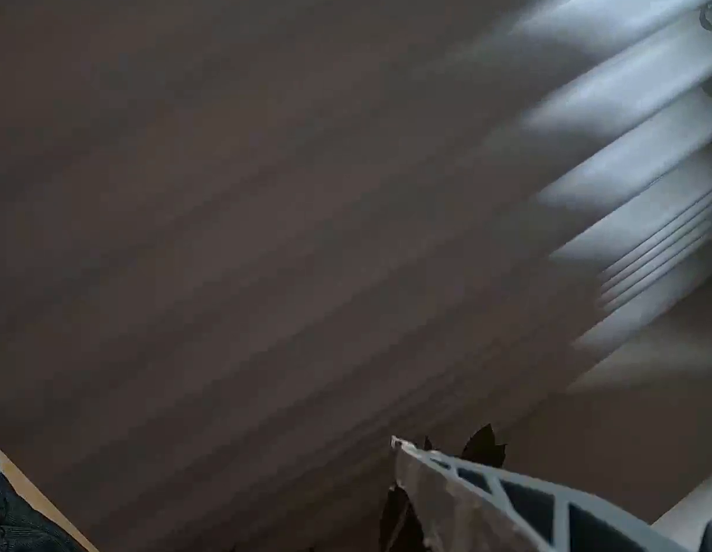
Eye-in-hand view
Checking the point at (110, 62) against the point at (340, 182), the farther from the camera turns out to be the point at (340, 182).
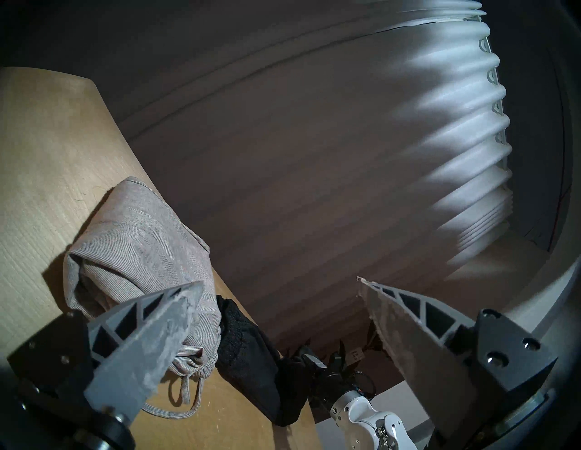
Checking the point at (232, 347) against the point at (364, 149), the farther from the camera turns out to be the point at (364, 149).
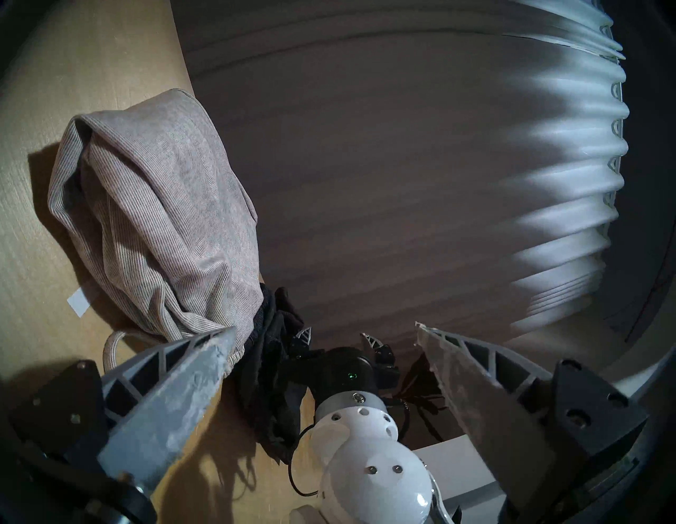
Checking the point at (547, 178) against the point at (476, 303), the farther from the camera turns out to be the point at (476, 303).
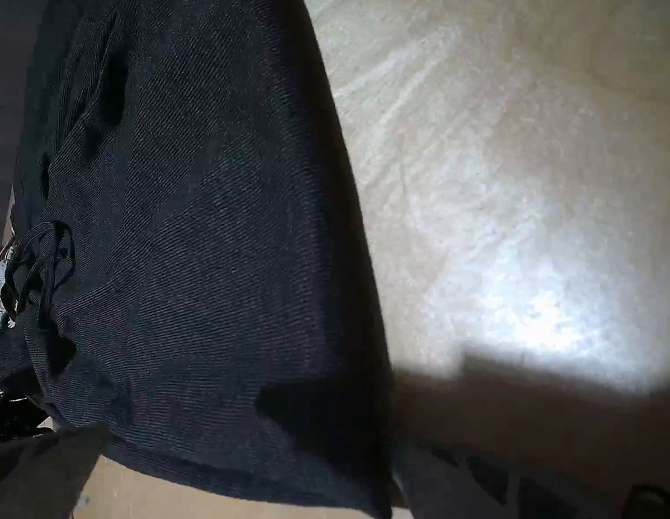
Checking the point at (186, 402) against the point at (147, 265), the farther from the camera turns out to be the point at (147, 265).
